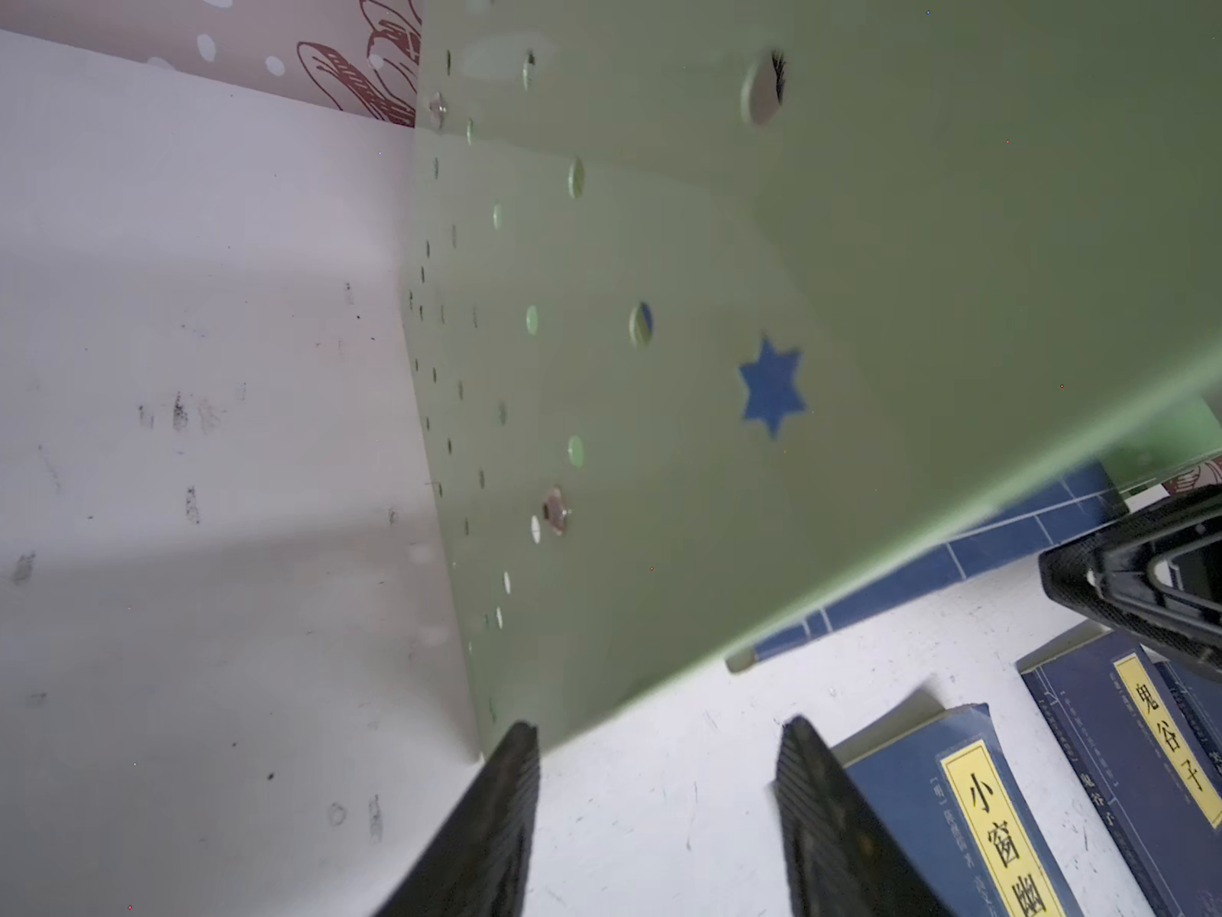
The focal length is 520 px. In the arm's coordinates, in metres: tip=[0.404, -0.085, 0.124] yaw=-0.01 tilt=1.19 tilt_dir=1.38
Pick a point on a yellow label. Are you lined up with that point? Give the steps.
Yellow label: at (1131, 670)
Where the gripper would land if lowered vertically: (516, 818)
Error right in the image ≈ 0.401 m
Error up in the image ≈ 0.090 m
Image right, in the arm's axes = (cos(yaw), sin(yaw)) = (cos(-0.01), sin(-0.01)) = (1.000, -0.010)
Image up, in the arm's axes = (-sin(yaw), cos(yaw)) = (0.010, 1.000)
Move = error right × image right + error up × image up = 0.401 × (1.000, -0.010) + 0.090 × (0.010, 1.000) = (0.402, 0.086) m
New position = tip + move = (0.404, -0.085) + (0.402, 0.086) = (0.806, 0.001) m
Length of the move = √(0.402² + 0.086²) = 0.411 m
Lined up (within 0.02 m)? 0.411 ≥ 0.02, so no
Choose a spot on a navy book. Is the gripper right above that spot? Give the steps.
Navy book: at (1146, 775)
Where the gripper would land if lowered vertically: (516, 818)
Error right in the image ≈ 0.370 m
Error up in the image ≈ 0.032 m
Image right, in the arm's axes = (cos(yaw), sin(yaw)) = (cos(-0.01), sin(-0.01)) = (1.000, -0.010)
Image up, in the arm's axes = (-sin(yaw), cos(yaw)) = (0.010, 1.000)
Move = error right × image right + error up × image up = 0.370 × (1.000, -0.010) + 0.032 × (0.010, 1.000) = (0.370, 0.028) m
New position = tip + move = (0.404, -0.085) + (0.370, 0.028) = (0.774, -0.057) m
Length of the move = √(0.370² + 0.028²) = 0.371 m
Lined up (within 0.02 m)? 0.371 ≥ 0.02, so no
